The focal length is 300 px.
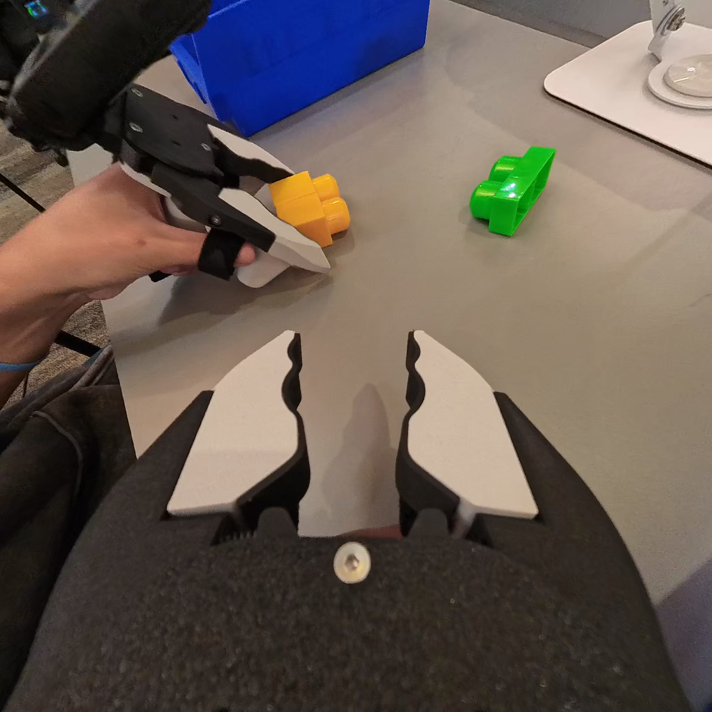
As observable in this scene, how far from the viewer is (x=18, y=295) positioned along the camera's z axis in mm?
180

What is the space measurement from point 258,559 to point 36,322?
0.25 m

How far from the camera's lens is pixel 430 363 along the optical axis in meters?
0.10

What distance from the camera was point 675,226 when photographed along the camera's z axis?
220mm

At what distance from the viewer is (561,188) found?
0.25 m

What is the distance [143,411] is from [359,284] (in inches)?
7.60

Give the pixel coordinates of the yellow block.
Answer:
(312, 208)

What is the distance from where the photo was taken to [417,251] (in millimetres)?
250

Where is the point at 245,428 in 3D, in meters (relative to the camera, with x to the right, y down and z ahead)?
(-0.029, 0.019, 0.078)

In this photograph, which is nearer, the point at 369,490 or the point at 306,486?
the point at 306,486

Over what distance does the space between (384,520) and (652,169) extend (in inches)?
13.50

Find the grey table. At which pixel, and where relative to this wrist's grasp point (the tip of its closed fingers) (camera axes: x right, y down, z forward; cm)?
(424, 289), offset (5.4, -4.2, 8.9)

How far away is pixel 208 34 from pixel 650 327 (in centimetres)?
43.6

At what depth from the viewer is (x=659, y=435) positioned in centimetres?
16.6

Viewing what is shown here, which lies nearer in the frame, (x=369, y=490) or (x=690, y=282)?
(x=369, y=490)

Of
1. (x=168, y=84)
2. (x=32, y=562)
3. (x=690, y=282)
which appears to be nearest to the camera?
(x=690, y=282)

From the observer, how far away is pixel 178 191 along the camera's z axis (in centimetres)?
17.1

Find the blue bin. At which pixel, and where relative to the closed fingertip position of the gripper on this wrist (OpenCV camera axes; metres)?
(308, 58), offset (-0.052, -0.320, 0.188)

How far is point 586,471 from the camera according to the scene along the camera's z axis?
0.541ft

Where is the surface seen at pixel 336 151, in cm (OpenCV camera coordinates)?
(-2.2, -22.2, 32.5)
